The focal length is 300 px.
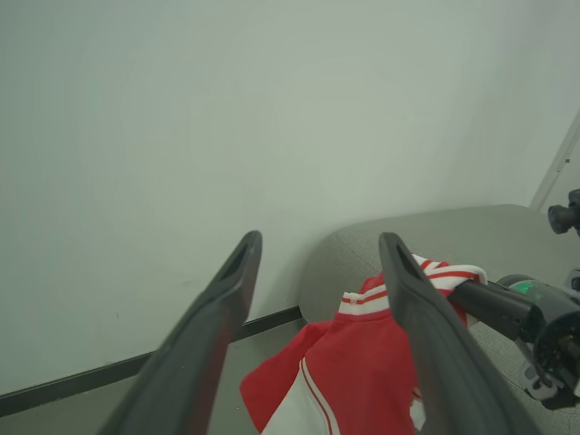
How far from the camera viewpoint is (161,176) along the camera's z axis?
0.492m

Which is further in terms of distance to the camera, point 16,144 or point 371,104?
point 371,104

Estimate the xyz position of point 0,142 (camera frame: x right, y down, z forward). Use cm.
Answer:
(-35.5, -9.2, 37.8)

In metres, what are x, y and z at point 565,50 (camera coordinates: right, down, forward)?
(0.945, -0.581, 0.889)

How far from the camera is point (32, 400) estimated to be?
0.542 m

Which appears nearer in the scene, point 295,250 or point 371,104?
point 371,104

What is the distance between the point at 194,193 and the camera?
53.2 centimetres

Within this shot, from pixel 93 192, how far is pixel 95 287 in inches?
6.92

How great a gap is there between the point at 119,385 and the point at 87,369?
0.228 feet

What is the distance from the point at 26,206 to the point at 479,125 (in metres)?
1.080

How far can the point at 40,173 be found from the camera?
41.2cm

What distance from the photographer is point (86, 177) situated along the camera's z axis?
442 millimetres

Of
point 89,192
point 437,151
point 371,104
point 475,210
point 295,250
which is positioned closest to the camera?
point 89,192

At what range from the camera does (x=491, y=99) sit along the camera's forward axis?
82.4 cm

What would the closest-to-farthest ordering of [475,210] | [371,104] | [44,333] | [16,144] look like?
1. [16,144]
2. [44,333]
3. [371,104]
4. [475,210]

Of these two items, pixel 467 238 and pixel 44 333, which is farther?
pixel 467 238

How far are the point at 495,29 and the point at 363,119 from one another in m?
0.449

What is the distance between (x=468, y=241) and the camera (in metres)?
0.654

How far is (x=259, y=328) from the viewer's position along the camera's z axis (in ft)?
2.585

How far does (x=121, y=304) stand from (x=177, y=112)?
0.367m

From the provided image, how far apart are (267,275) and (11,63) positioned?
0.552 metres

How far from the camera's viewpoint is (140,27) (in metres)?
0.393

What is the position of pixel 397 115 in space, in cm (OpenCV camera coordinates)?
(25.8, -24.3, 68.0)
